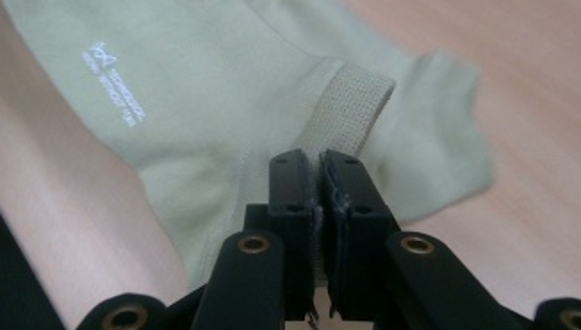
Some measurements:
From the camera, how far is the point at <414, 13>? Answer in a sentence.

The camera sees the point at <414, 13> at a depth of 23.2 cm.

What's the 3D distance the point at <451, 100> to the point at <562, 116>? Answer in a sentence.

The point at <562, 116> lies at a distance from the point at <451, 100> of about 5.5 cm.

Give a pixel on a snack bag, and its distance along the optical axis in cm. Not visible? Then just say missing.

missing

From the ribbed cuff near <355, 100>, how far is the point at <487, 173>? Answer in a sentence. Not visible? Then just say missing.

The estimated distance from the point at <487, 173> to the ribbed cuff near <355, 100> is 10.9 cm.

